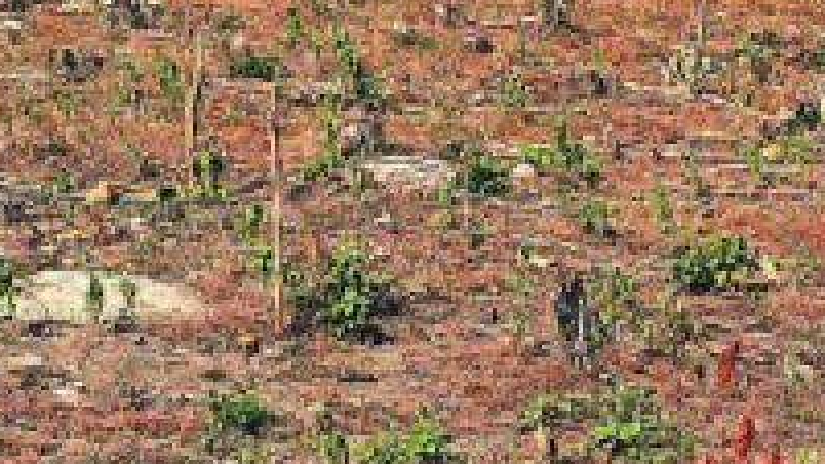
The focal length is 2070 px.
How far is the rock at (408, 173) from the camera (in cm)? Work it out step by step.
Edge pixels: (363, 170), (453, 172)
Actual size ≈ 41.5 cm
Apparent size = √((453 - 363)² + (172 - 170)²) = 90 px
Distance from the camera = focal length · actual size / apparent size = 2070 · 41.5 / 90 = 954.5 cm
